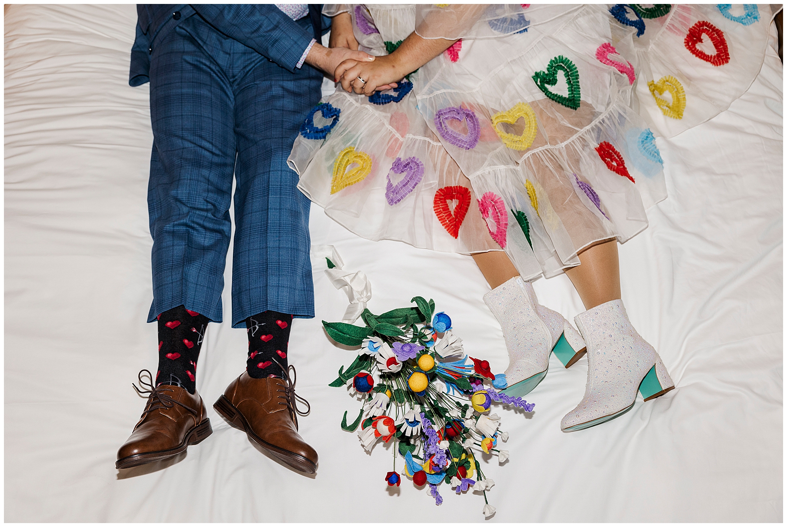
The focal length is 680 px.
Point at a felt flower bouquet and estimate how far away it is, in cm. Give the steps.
Position in the image: (423, 397)
Endpoints: (363, 310), (494, 510)
Apparent span = sqrt((494 - 363)^2 + (510 - 310)^2) = 239 px
True span ≈ 48.5 cm
Depth = focal length * true span / apparent span = 680 * 48.5 / 239 = 138.0 cm
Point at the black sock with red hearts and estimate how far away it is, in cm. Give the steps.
Position in the image: (179, 347)
Endpoints: (175, 385), (183, 306)
Apparent span = sqrt((183 - 175)^2 + (385 - 306)^2) = 79 px
True span ≈ 19.6 cm
Depth = focal length * true span / apparent span = 680 * 19.6 / 79 = 168.7 cm
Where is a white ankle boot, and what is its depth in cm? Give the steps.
Position in the image: (614, 367)
Endpoints: (607, 419), (621, 301)
Apparent span = sqrt((621 - 607)^2 + (419 - 301)^2) = 119 px
True span ≈ 27.9 cm
Depth = focal length * true span / apparent span = 680 * 27.9 / 119 = 159.4 cm
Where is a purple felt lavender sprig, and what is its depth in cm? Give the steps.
Position in the image: (510, 399)
Endpoints: (486, 391), (533, 407)
Apparent span = sqrt((533 - 486)^2 + (407 - 391)^2) = 50 px
True span ≈ 10.4 cm
Depth = focal length * true span / apparent span = 680 * 10.4 / 50 = 141.4 cm
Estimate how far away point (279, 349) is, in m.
1.701
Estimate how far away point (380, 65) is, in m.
1.810
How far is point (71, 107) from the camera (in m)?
2.109
